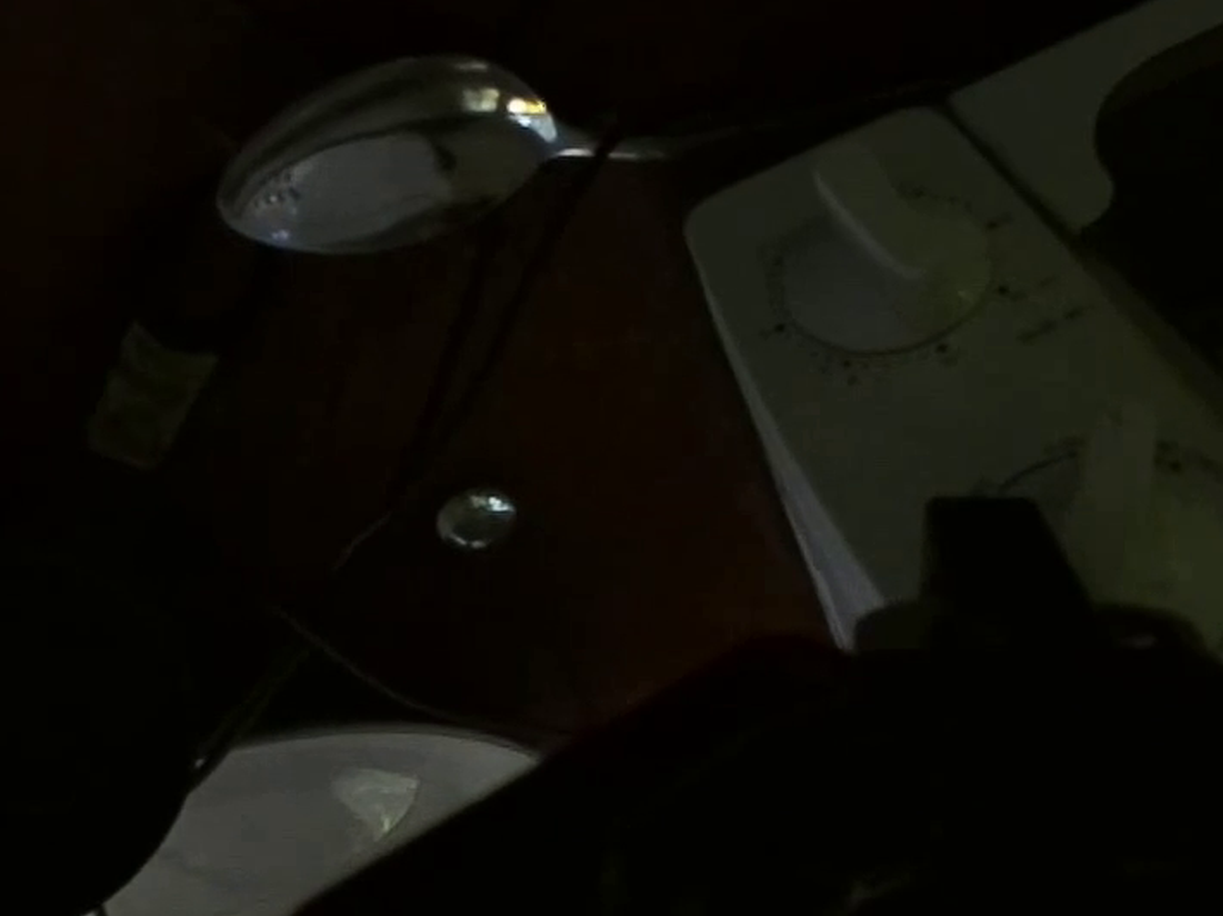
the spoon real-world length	2.3 in
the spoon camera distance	9.0 in
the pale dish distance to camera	15.8 in
